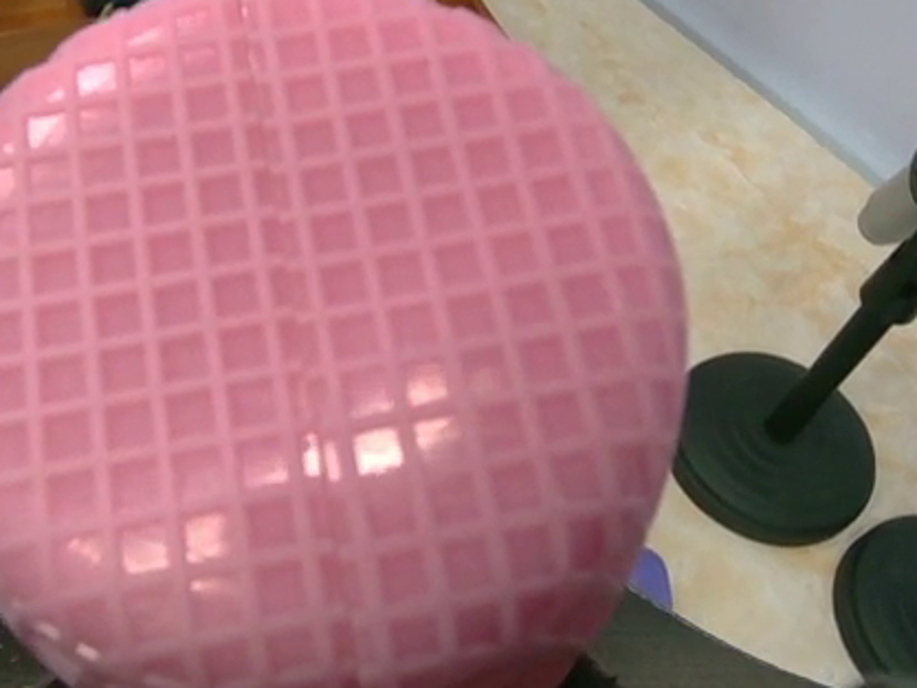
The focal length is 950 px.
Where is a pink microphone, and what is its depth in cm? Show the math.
Pixel: (293, 306)
Endpoints: (59, 676), (533, 53)
Size in pixels = sqrt((533 - 59)^2 + (676 - 53)^2) = 783 px
Physical size ≈ 5.2 cm
Depth = focal length * physical size / size in pixels = 950 * 5.2 / 783 = 6.3 cm
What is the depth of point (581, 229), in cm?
6.3
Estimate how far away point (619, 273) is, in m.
0.06
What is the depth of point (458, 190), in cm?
6.2
